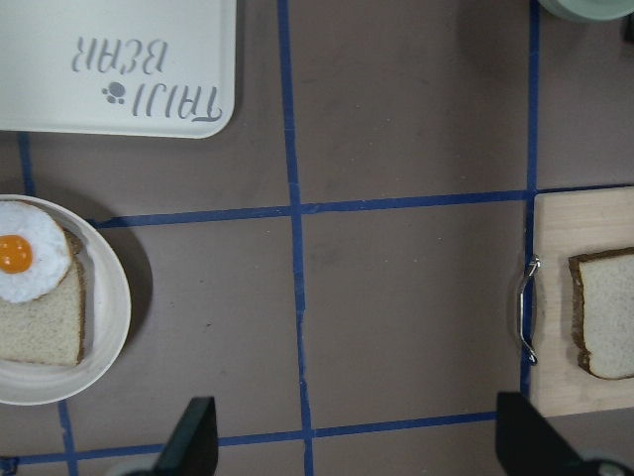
Could you estimate how far the surface at (197, 292) is from the camera? Tell me briefly.

45 centimetres or so.

Can you tell how far the surface at (100, 384) is from the camera? Tell me briefly.

Roughly 46 centimetres.

What's the depth of the surface at (307, 386) in this frame? Tell me briefly.

About 47 centimetres.

At what distance from the camera does the surface at (188, 141) appear? Tell me briefly.

Around 43 centimetres.

i need the depth for the surface at (595, 26)
Tell me briefly.

43 centimetres from the camera.

